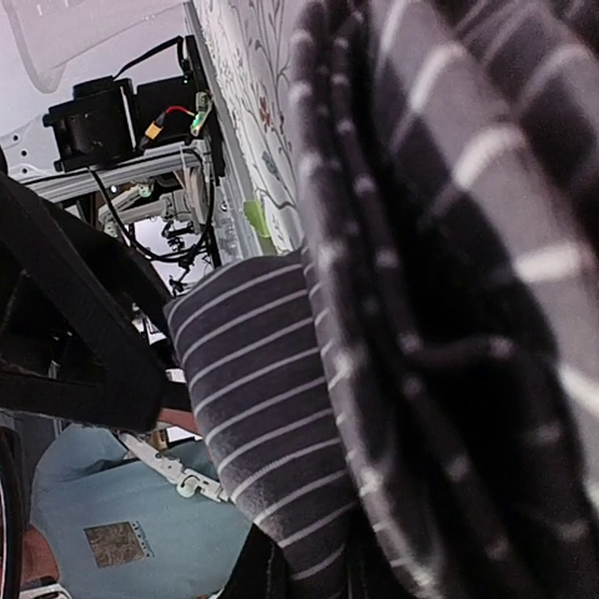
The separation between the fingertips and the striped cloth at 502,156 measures 9cm.
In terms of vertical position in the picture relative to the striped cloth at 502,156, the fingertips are further down.
